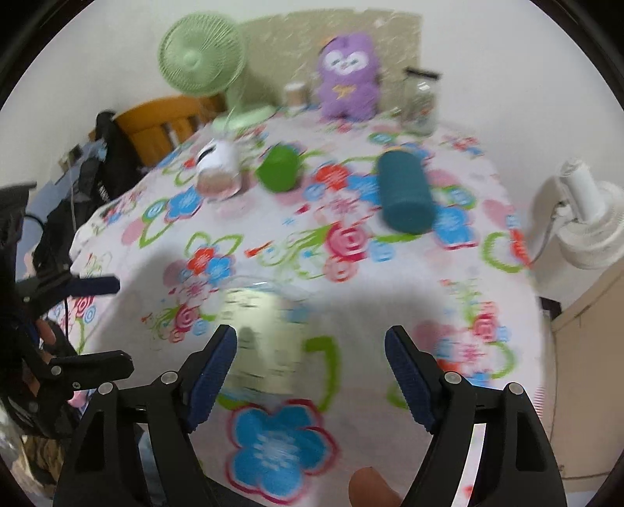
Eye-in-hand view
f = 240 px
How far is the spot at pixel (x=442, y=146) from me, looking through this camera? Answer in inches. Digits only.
14.2
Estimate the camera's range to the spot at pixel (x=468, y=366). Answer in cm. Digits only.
15.3
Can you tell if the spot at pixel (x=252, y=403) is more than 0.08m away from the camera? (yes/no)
yes
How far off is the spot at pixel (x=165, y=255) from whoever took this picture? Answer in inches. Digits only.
10.2
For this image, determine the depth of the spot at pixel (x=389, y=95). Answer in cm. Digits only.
44.7
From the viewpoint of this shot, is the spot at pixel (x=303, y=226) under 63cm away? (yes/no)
yes
